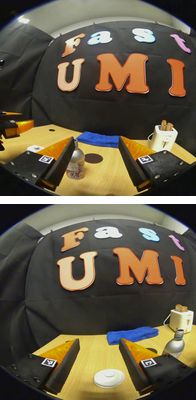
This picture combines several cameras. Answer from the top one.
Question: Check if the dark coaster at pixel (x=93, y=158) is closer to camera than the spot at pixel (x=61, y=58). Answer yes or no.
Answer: yes

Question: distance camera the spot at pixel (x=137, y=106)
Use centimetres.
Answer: 49.1 cm

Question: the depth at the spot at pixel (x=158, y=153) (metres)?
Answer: 0.062 m

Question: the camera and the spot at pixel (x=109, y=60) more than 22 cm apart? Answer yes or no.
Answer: yes

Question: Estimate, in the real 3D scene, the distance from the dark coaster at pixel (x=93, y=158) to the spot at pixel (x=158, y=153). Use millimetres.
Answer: 350 mm

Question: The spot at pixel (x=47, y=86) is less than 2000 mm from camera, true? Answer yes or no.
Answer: yes

